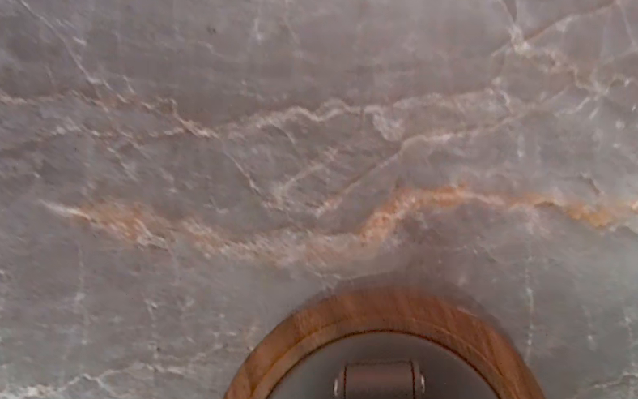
1. Distance of pixel (163, 208) relative to pixel (201, 362) in millimetres?
44 millimeters
2. Can you tell me whether pixel (201, 362) or pixel (267, 10) is closer to the camera?
pixel (201, 362)
3. How long would a straight line from pixel (635, 383) to pixel (571, 285) be in millimetres?
31 millimeters
4. What's the distance from my viewpoint to pixel (163, 208) in millimetres?
169 millimeters
5. If you stretched a string from pixel (267, 10) straight to pixel (340, 29), how long would it be in millimetres?
24 millimeters
6. What's the z-distance of pixel (635, 383) from the camera in millimetres?
139 millimeters
7. What's the depth to pixel (571, 285) in millimetres?
148 millimeters
